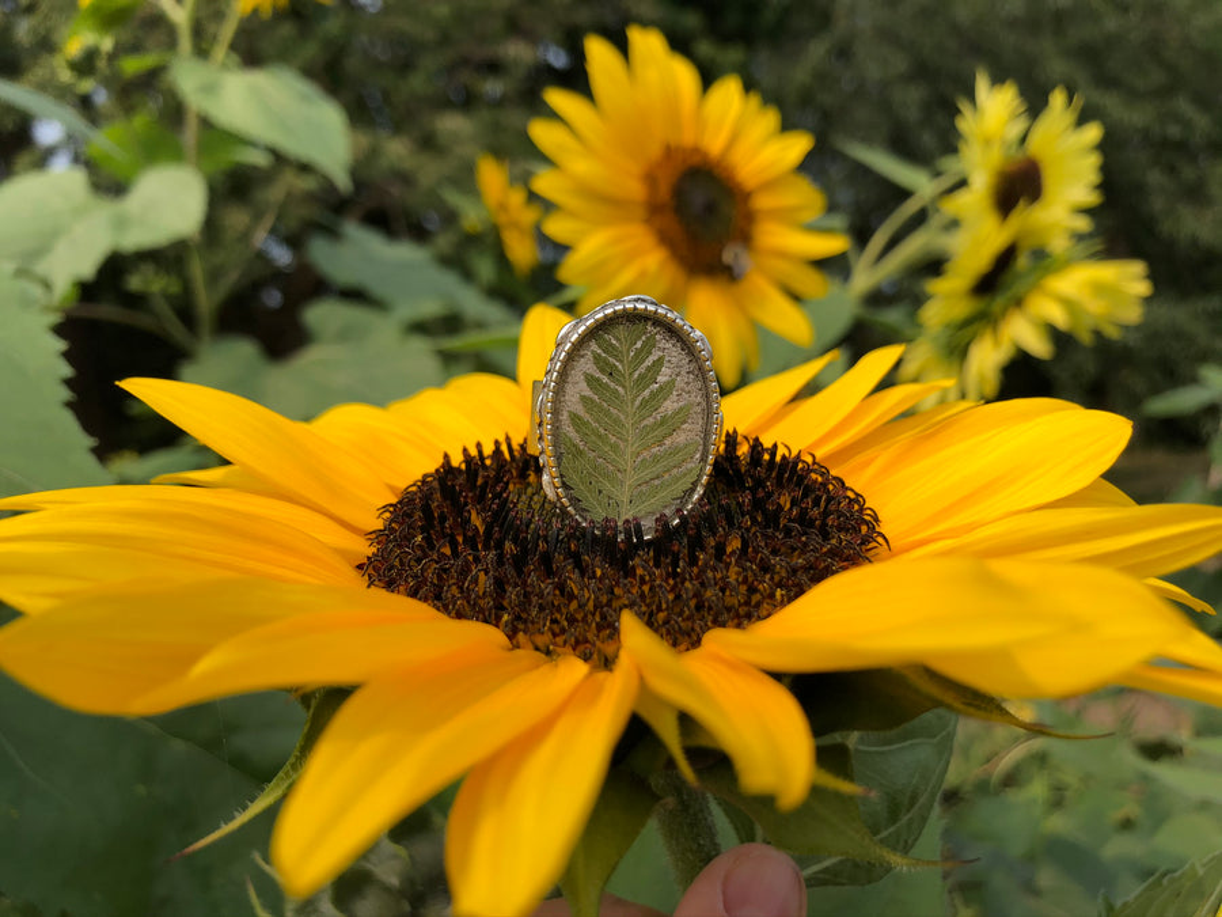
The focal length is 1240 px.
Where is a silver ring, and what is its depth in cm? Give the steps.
Pixel: (627, 413)
Opposite edges: (619, 522), (641, 296)
Size in the image = sqrt((641 - 619)^2 + (522 - 296)^2) = 227 px
Actual size ≈ 2.7 cm
Depth = focal length * actual size / size in the image = 1240 * 2.7 / 227 = 14.7 cm
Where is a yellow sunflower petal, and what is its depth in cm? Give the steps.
Pixel: (968, 622)
Opposite edges: (708, 635), (1188, 626)
Size in the image = sqrt((1188 - 708)^2 + (635 - 626)^2) = 480 px
Actual size ≈ 4.3 cm
Depth = focal length * actual size / size in the image = 1240 * 4.3 / 480 = 11.1 cm
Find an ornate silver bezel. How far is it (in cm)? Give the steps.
Pixel: (554, 381)
Opposite edges: (543, 489), (687, 324)
Size in the image = sqrt((687 - 543)^2 + (489 - 324)^2) = 219 px
Actual size ≈ 2.6 cm
Depth = focal length * actual size / size in the image = 1240 * 2.6 / 219 = 14.7 cm
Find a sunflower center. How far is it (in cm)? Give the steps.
Pixel: (610, 564)
Opposite edges: (365, 560), (883, 540)
Size in the image = sqrt((883 - 365)^2 + (560 - 540)^2) = 518 px
Actual size ≈ 6.3 cm
Depth = focal length * actual size / size in the image = 1240 * 6.3 / 518 = 15.1 cm
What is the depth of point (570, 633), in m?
0.136
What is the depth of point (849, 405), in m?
0.175
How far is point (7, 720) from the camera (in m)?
0.154
